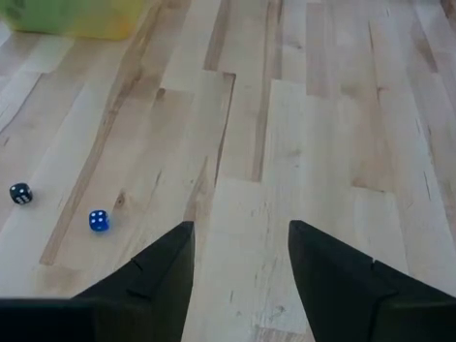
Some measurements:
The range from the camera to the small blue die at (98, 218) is 264 mm.
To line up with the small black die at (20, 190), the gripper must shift left.
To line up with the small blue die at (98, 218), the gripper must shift left.
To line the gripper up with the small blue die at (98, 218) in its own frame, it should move 109 mm to the left and 67 mm down.
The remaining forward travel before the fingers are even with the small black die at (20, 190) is 157 mm.
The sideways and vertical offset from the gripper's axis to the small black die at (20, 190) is 182 mm to the left and 49 mm down.
